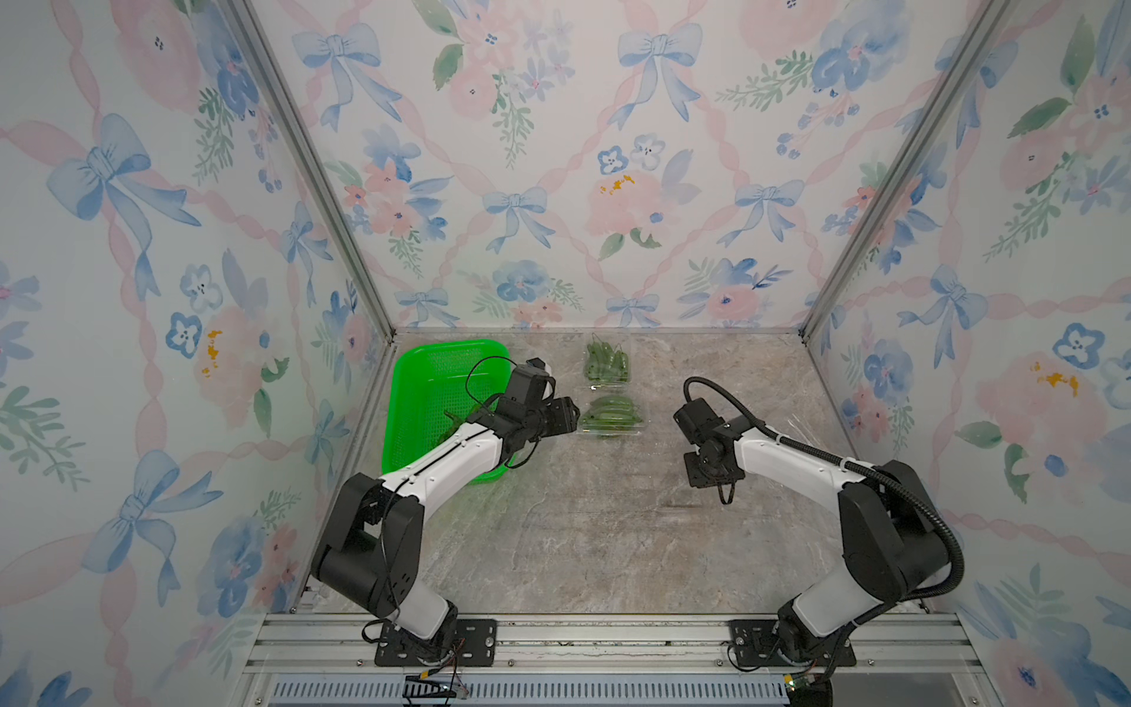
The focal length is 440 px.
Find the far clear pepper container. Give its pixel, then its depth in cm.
(607, 366), 111.2 cm
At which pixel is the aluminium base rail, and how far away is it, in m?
(574, 653), 0.750 m
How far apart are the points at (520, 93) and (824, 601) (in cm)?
96.3
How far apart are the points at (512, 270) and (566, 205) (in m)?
0.222
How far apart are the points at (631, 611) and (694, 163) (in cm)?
88.7
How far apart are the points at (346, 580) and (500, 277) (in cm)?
82.7
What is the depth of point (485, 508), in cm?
91.3
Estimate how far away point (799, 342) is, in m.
1.226
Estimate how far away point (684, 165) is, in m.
0.916
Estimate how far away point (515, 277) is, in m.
1.136
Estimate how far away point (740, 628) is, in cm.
77.0
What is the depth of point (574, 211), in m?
1.000
